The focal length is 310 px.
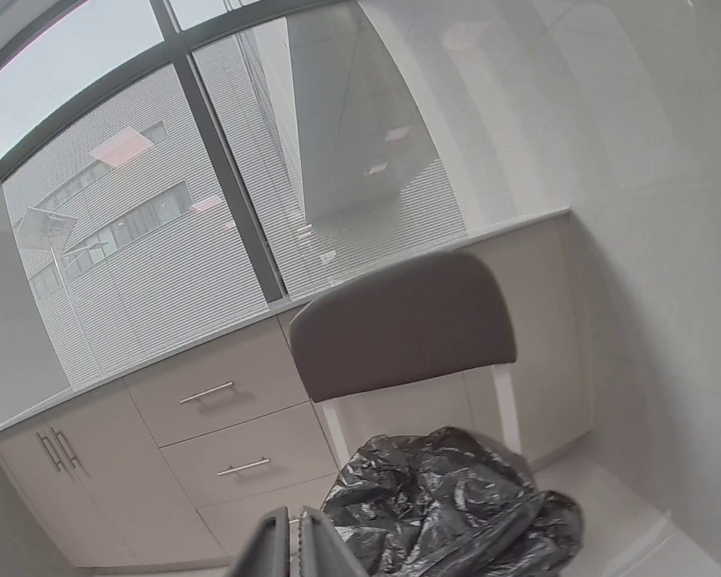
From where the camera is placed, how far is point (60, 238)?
0.979 metres

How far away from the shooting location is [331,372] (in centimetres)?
55.5

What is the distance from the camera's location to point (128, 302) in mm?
1041

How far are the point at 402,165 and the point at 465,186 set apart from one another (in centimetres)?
25.7

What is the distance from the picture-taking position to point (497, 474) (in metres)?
0.385

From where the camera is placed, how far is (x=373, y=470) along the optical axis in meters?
0.443

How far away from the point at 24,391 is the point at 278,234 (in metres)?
1.309

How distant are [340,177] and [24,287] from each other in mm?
1581

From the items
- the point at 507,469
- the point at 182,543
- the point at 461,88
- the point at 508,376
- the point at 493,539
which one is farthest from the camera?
the point at 461,88

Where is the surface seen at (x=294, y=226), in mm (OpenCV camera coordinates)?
(-240, -238, 1147)

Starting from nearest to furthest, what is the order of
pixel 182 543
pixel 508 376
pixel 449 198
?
pixel 508 376
pixel 182 543
pixel 449 198

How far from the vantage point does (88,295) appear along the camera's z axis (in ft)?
3.305

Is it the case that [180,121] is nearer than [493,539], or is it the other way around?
[493,539]

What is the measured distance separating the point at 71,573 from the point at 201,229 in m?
1.565

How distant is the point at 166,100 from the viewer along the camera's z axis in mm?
1023

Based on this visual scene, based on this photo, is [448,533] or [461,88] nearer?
[448,533]

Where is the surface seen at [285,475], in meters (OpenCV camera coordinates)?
(-0.182, 0.484, 0.688)

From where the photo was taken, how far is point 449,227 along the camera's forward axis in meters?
1.284

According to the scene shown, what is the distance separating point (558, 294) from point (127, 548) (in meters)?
1.575

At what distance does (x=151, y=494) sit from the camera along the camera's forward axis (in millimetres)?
625

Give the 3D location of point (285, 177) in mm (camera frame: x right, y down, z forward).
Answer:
(-263, -417, 1118)

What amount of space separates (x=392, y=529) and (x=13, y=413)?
1.475 metres

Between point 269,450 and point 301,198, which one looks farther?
point 301,198
